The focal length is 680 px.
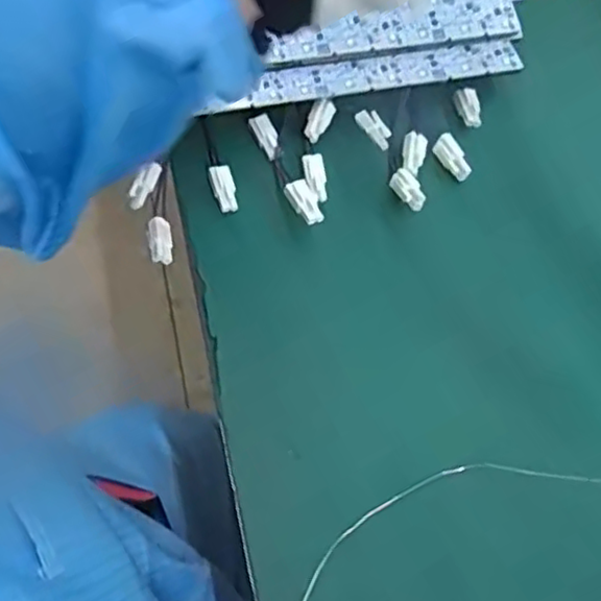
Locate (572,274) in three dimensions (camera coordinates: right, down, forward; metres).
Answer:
(0.139, -0.012, 0.352)

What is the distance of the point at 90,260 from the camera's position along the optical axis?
47.91 inches

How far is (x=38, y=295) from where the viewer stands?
121.3 centimetres

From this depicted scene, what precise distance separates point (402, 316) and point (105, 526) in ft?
0.596

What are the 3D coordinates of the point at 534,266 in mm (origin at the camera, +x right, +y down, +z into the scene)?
(121, -17, 356)

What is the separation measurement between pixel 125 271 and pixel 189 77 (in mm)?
991

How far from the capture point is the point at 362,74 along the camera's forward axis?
376mm

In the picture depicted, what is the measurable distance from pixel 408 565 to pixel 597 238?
18.8 centimetres

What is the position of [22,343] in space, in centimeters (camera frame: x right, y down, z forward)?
(-49.2, 7.8, 120.1)

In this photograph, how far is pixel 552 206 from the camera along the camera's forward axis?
1.168 feet

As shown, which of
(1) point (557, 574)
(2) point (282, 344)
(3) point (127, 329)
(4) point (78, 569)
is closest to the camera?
(4) point (78, 569)

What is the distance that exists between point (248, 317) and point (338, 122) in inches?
4.53

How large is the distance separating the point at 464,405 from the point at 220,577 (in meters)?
0.169

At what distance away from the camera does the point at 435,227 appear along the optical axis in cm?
36.2

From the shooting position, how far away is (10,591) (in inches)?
8.19

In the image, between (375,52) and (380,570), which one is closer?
(380,570)

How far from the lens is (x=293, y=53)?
0.375 m

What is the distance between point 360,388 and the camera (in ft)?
1.181

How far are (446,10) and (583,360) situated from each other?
20.5 centimetres

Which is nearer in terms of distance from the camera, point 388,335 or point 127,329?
point 388,335

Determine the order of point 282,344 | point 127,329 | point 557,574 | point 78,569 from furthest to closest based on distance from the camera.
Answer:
point 127,329 > point 282,344 > point 557,574 > point 78,569

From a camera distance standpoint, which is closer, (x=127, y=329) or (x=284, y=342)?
(x=284, y=342)

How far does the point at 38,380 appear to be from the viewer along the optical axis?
47.06 inches
